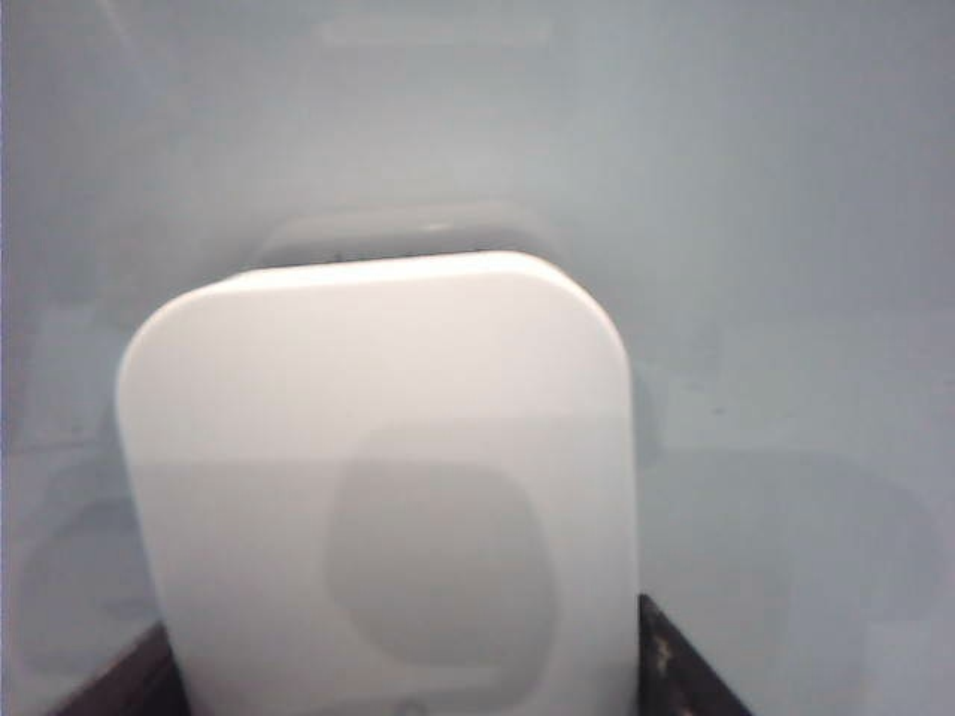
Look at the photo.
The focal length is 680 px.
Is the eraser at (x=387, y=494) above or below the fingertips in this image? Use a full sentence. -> In the image, the eraser at (x=387, y=494) is above the fingertips.
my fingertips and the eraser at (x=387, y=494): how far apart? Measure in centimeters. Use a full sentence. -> From the fingertips, the distance to the eraser at (x=387, y=494) comes to 2.6 cm.
